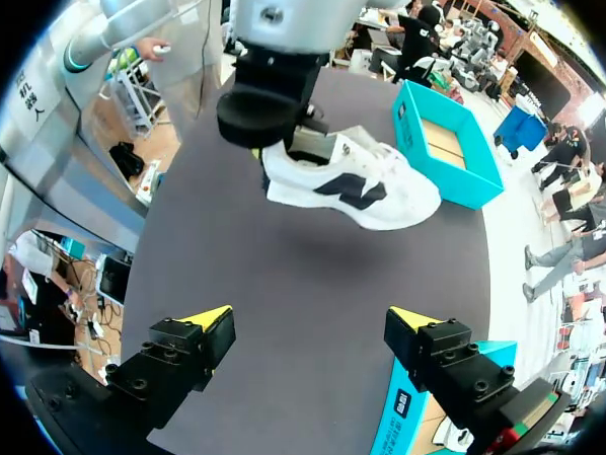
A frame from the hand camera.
Quick check: how far is the white shoe at <348, 181> from the spot at pixel <377, 104>? -> 58.9 centimetres
Is it the case that the white shoe at <348, 181> is closer to the camera than the spot at pixel <251, 182>? -> Yes
Need depth of the spot at pixel <377, 104> from the camera. -> 65.2 centimetres
